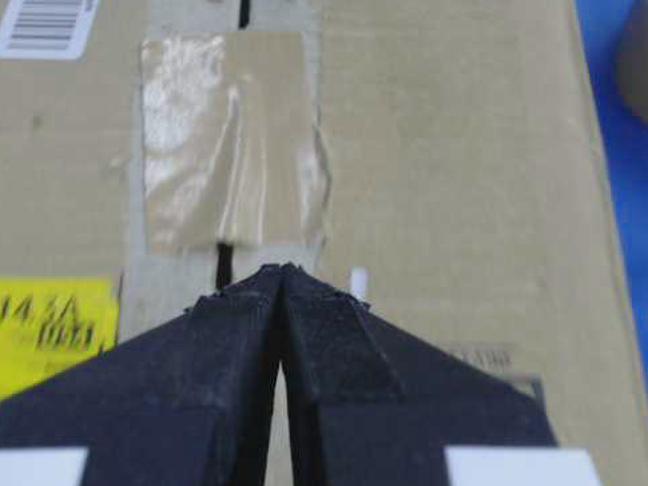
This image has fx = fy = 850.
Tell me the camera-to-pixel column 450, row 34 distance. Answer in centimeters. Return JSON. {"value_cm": 24.3}
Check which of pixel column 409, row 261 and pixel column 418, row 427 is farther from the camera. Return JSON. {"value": "pixel column 409, row 261"}
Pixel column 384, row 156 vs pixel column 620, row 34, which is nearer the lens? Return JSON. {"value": "pixel column 384, row 156"}
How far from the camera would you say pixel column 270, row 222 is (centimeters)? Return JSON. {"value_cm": 21.0}
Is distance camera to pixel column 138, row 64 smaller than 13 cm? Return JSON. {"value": false}
